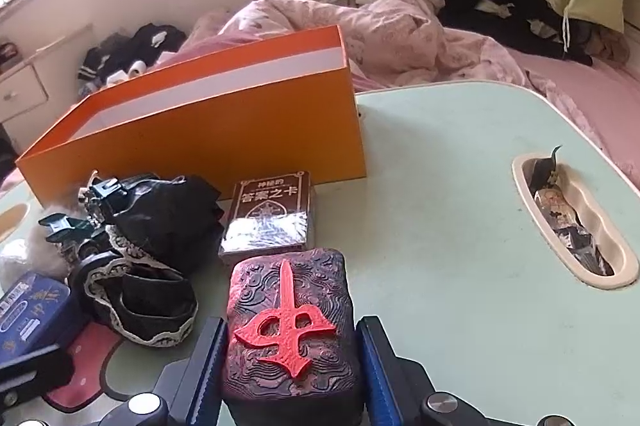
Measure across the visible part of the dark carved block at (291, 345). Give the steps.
True size ≈ 3.6 cm
Edges: (226, 354), (354, 337)
Size in pixels = √((354 − 226)² + (354 − 337)²) = 129 px
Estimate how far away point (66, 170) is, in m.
0.263
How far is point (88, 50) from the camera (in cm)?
144.8
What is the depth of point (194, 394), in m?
0.082
